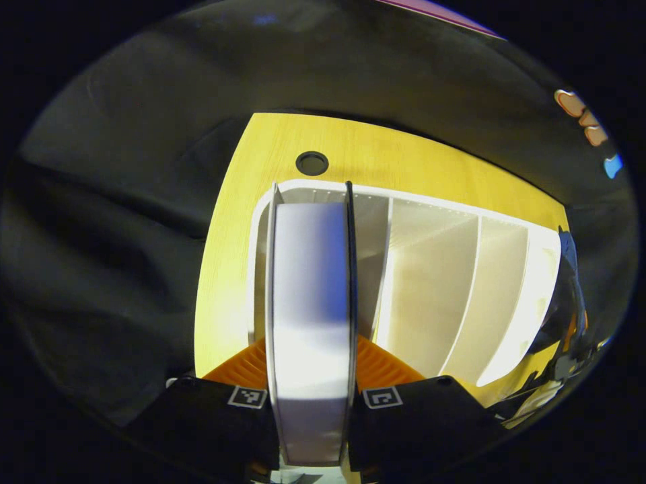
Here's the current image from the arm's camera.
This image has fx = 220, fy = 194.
As seen in the photo, which lies farther from the camera: point (446, 178) or point (330, 278)?
point (446, 178)
As seen in the photo, which lies farther from the camera: point (268, 130) or point (272, 88)?
point (268, 130)
depth from camera for point (243, 311)
Use mm.
289
Straight-line distance, point (404, 267) to point (330, 278)? Use mm.
238
Under 500 millimeters from the camera, point (387, 91)? True or false?
true
Distance of point (404, 267) from the lens? Use mm.
297
